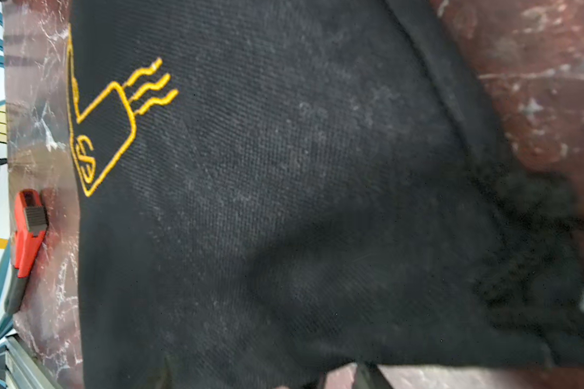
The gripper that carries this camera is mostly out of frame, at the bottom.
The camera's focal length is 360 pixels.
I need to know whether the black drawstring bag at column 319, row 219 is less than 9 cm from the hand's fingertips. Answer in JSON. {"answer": true}
